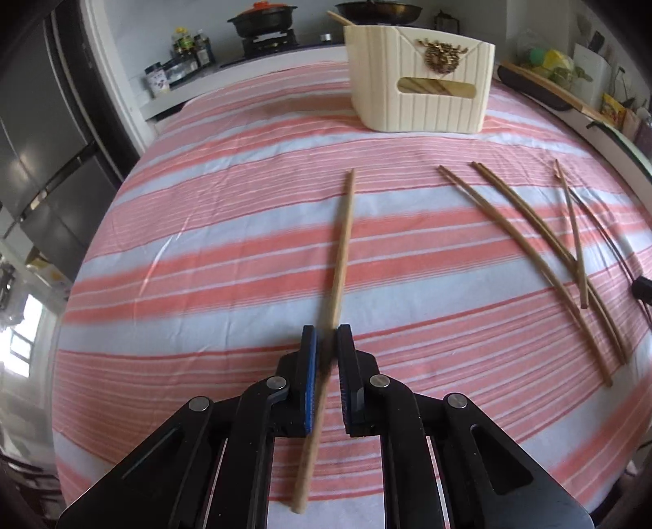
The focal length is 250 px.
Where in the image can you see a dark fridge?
[45,134]

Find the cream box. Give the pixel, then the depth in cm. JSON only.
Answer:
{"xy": [420, 110], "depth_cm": 21.4}

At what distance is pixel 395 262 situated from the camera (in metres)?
0.146

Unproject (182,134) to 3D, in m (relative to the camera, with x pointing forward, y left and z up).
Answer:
(0.326, 0.235, 0.225)

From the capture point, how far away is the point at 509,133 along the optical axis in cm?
23.6

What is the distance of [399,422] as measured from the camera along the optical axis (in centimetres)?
5.7

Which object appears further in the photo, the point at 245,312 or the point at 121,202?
the point at 121,202

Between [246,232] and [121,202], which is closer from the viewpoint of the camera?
[246,232]

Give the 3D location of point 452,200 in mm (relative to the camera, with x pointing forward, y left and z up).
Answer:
(171, -100, 54)

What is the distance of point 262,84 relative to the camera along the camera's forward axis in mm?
433

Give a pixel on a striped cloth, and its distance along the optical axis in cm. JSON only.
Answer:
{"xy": [204, 252], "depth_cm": 16.9}

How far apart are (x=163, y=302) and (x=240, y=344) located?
2.81 inches

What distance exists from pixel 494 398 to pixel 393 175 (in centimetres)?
17.8

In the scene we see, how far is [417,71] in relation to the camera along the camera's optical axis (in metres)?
0.177

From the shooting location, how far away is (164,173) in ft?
0.829

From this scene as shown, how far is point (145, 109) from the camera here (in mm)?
475

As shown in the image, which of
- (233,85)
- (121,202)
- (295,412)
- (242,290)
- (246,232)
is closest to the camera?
(295,412)

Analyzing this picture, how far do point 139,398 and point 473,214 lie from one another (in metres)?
0.261

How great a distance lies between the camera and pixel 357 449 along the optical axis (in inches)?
3.60

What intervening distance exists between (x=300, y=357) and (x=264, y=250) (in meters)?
0.092
